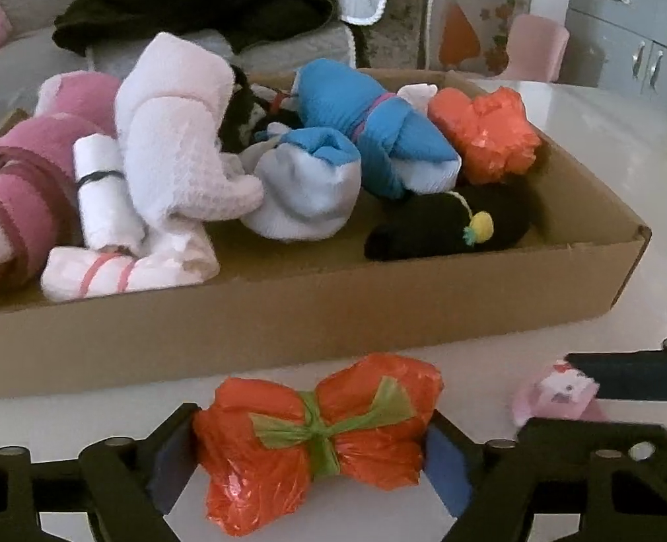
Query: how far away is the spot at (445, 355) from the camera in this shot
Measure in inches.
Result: About 8 inches.
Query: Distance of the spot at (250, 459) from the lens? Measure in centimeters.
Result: The depth is 12 centimeters.
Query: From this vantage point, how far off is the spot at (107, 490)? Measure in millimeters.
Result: Estimated at 78 millimeters.
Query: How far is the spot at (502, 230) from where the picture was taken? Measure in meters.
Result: The depth is 0.22 meters.
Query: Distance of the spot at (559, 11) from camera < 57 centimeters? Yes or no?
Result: No.
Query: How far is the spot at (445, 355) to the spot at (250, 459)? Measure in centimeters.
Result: roughly 10 centimeters
